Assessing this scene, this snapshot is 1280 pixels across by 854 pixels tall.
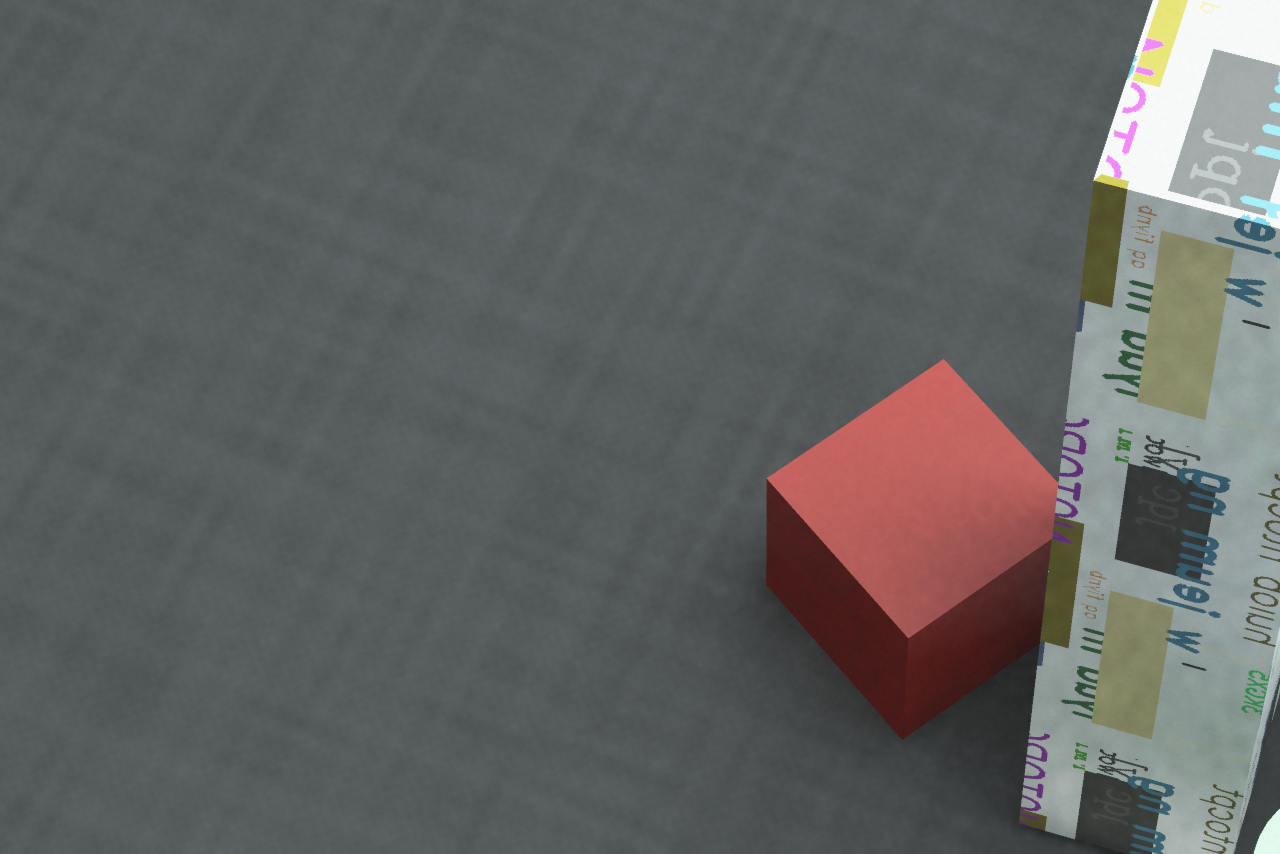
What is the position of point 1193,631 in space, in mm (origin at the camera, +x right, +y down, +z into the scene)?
(86, 32, 722)

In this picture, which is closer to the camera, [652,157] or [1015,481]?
[1015,481]

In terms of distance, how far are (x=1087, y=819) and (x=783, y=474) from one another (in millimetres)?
78

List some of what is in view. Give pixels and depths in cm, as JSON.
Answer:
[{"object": "block", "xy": [915, 547], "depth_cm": 78.6}]

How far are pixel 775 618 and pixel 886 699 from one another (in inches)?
1.15

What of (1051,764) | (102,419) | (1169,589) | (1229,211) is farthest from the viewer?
(102,419)

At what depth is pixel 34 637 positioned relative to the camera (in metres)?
0.825

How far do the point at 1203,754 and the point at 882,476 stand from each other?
0.253 ft

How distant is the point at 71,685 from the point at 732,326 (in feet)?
0.454

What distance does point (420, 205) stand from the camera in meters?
0.869

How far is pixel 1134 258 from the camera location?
63.7 centimetres

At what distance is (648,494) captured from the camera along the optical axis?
0.837m

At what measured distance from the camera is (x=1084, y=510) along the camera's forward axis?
700 mm

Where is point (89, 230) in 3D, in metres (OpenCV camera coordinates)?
(-0.103, -0.037, 0.867)

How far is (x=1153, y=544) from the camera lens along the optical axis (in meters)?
0.702

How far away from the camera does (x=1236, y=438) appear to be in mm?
668

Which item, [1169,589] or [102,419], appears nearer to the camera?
[1169,589]

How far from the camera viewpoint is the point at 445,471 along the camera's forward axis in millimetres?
840
